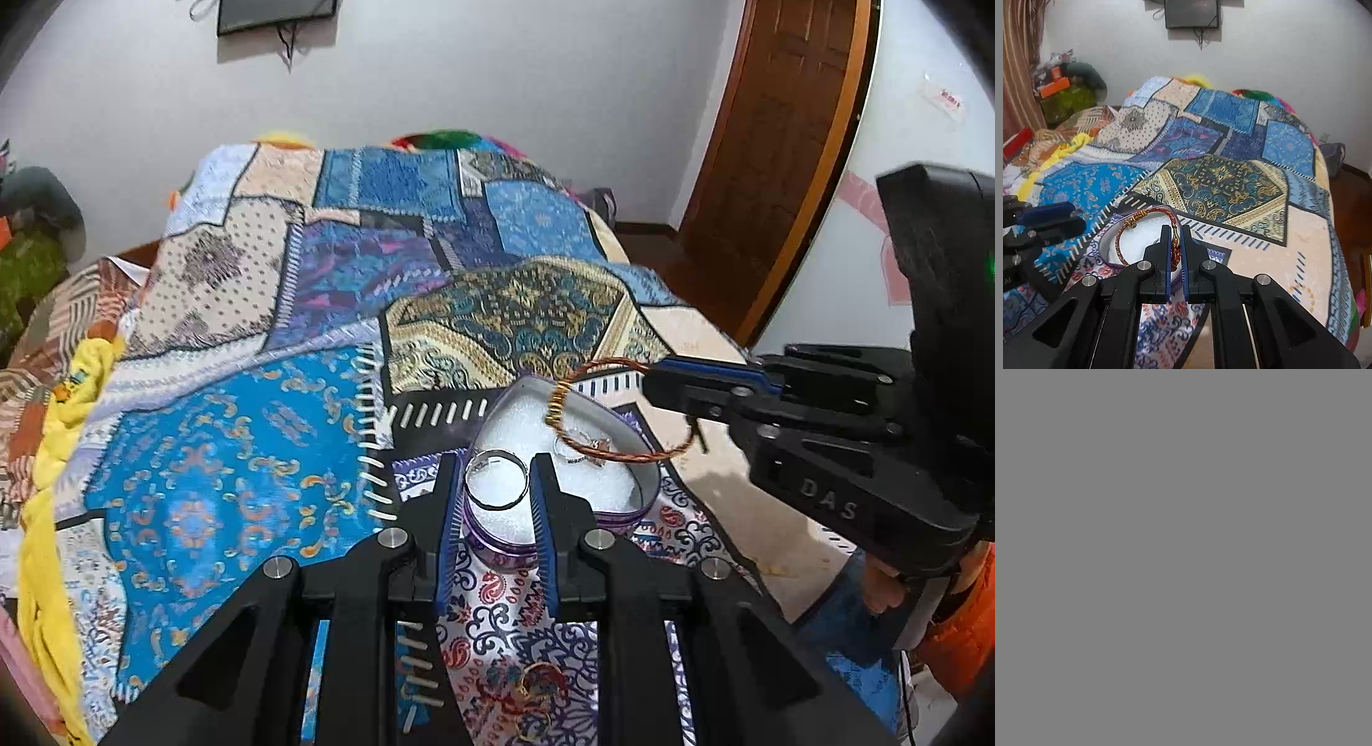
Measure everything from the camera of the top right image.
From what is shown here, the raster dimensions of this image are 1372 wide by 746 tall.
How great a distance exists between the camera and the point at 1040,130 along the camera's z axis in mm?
783

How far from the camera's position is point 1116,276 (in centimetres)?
7.0

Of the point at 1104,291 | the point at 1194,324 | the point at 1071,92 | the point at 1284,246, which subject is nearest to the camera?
the point at 1104,291

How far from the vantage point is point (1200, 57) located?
3.648 feet

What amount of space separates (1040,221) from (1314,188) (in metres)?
0.437

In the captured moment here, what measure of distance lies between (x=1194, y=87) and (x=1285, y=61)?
36.21 inches

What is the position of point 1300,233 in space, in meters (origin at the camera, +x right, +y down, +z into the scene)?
(0.171, 0.071, 0.215)

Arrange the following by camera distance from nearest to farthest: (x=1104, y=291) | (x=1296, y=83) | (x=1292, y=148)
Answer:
1. (x=1104, y=291)
2. (x=1292, y=148)
3. (x=1296, y=83)

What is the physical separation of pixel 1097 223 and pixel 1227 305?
0.223 m

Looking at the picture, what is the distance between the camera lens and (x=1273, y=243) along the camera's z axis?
206 mm

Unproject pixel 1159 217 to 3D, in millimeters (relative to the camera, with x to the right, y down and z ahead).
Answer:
(-33, 40, 206)

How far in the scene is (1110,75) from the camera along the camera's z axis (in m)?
1.339

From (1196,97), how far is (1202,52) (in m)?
0.791

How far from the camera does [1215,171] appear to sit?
287 millimetres

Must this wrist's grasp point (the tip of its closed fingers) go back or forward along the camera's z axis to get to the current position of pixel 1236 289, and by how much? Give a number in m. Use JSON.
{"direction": "back", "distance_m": 0.064}

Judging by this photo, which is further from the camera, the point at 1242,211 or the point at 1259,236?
the point at 1242,211

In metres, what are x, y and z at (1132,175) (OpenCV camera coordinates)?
(-0.100, -0.017, 0.309)

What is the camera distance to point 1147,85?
64.2 centimetres

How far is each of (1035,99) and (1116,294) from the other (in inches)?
78.83

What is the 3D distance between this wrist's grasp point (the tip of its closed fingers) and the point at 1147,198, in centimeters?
13.3

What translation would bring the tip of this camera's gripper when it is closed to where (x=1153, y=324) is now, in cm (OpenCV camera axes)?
(-2.0, 10.1, 0.2)

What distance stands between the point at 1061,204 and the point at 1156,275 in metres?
0.118

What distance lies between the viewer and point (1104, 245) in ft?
0.570

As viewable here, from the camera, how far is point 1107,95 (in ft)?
4.952

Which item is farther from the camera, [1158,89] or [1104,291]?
[1158,89]

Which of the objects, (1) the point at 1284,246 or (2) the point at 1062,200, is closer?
(1) the point at 1284,246

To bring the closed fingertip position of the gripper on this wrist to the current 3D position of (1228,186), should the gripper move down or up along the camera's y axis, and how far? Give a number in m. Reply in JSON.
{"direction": "up", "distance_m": 0.037}
